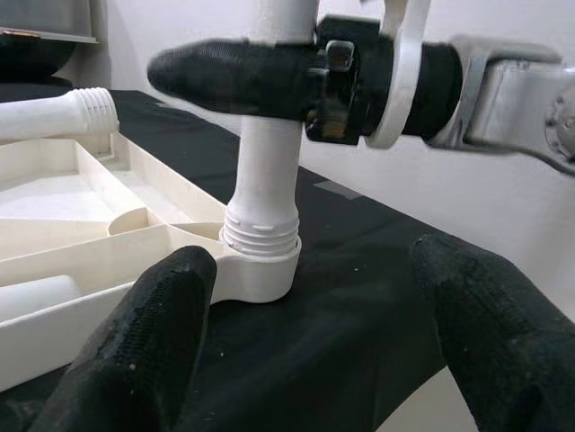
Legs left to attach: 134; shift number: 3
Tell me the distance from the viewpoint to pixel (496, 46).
Looks like 16.5cm.
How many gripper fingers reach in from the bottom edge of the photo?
Two gripper fingers reach in from the bottom edge.
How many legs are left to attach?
There are 134 legs left to attach.
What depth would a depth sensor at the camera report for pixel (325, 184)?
Close to 51.9cm.
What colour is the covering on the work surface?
The covering is black.
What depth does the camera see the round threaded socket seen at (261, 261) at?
Estimated at 23.4cm.
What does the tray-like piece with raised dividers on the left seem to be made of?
Moulded plastic
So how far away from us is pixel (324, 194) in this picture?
48.6cm.
